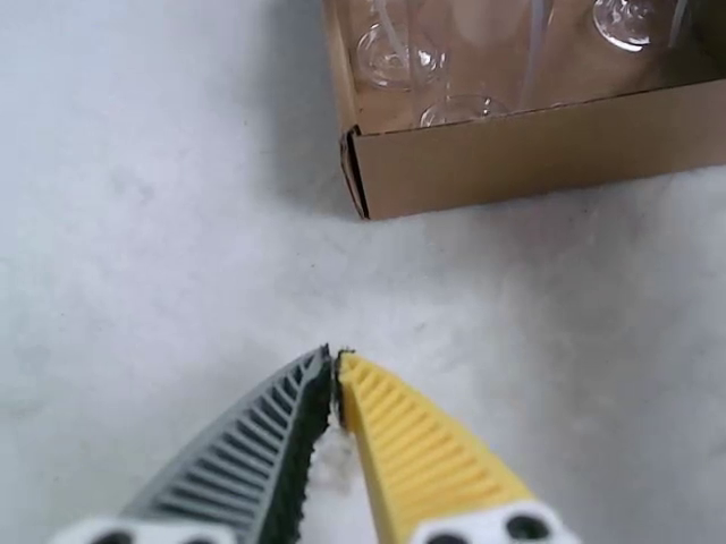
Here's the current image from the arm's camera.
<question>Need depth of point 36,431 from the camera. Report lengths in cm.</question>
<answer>From the lens, point 36,431 is about 18.2 centimeters away.</answer>
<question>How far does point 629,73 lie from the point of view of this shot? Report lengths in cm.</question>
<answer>The distance between the lens and point 629,73 is 22.5 centimeters.</answer>
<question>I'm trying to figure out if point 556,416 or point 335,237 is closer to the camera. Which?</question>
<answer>From the camera's viewpoint, the closer of point 556,416 and point 335,237 is point 556,416.</answer>
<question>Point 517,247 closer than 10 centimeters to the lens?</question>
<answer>no</answer>
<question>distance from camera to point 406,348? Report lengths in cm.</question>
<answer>Point 406,348 appears at a camera distance of 17.9 centimeters.</answer>
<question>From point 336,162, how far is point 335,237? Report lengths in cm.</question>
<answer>The actual distance between point 336,162 and point 335,237 is close to 3.4 centimeters.</answer>
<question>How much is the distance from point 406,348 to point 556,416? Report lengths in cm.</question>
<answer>Point 406,348 and point 556,416 sit about 5.3 centimeters from each other.</answer>
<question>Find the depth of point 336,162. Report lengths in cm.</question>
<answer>In this image, the depth of point 336,162 is roughly 21.2 centimeters.</answer>
